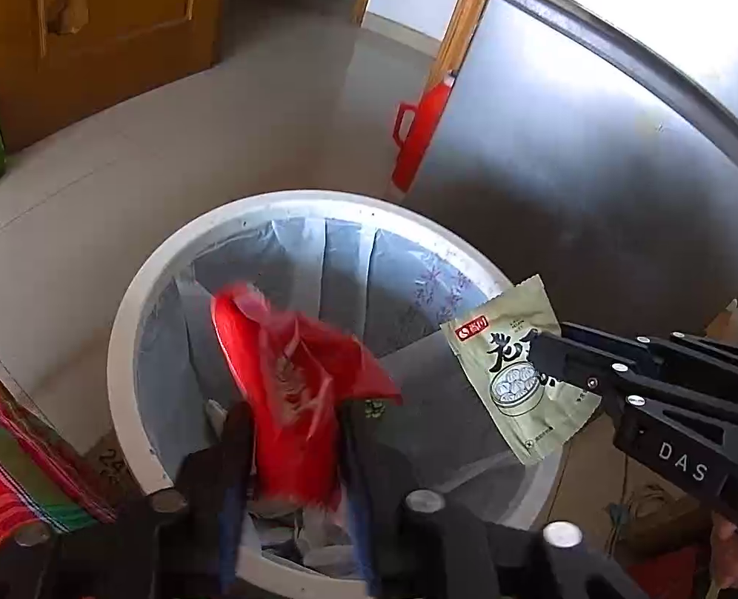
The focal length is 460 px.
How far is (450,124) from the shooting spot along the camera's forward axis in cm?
56.6

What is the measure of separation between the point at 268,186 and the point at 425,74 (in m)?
1.239

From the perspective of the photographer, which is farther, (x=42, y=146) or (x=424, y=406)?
(x=42, y=146)

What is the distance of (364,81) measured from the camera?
1.618 metres

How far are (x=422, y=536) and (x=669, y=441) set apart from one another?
0.099 metres

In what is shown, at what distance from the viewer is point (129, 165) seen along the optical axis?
0.937 meters

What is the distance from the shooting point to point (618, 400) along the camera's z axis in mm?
151

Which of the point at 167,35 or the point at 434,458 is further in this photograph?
the point at 167,35

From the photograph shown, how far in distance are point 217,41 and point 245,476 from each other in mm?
1558

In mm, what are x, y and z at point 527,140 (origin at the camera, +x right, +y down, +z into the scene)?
(202, -194, 518)

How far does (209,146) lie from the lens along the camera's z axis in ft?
3.502

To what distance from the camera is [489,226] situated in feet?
2.030

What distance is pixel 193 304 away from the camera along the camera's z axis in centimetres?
25.7

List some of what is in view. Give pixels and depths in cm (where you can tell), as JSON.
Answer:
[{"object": "white bin", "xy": [129, 341], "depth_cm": 18.6}, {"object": "red wrapper", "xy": [292, 371]}, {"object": "packet", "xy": [514, 371], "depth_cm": 20.4}, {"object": "steel fridge", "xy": [603, 149], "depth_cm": 46.9}]

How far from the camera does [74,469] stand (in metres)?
0.191

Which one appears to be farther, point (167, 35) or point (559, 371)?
point (167, 35)

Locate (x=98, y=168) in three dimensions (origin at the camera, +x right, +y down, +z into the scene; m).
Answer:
(-0.626, -0.312, 0.900)

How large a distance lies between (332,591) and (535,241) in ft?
1.760
